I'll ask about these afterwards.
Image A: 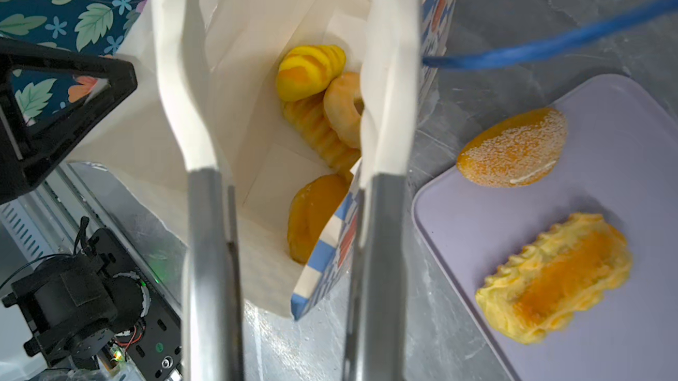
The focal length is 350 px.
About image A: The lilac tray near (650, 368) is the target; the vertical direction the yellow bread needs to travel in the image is down.
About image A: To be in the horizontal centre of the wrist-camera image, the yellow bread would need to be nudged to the left.
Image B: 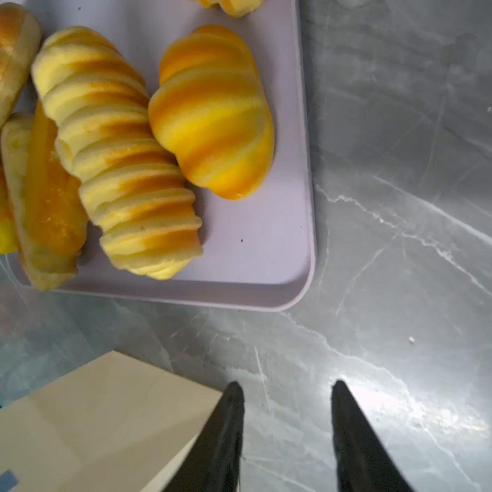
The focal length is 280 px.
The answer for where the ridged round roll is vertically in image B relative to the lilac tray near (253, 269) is up.
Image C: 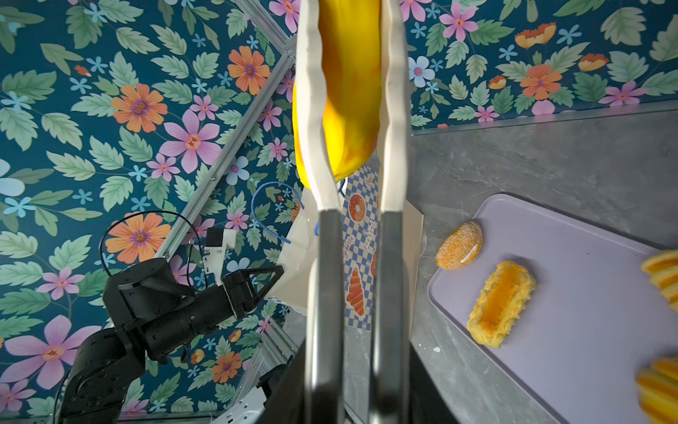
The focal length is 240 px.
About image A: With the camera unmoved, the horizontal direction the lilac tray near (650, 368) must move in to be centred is left.
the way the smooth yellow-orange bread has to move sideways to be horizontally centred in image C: left.
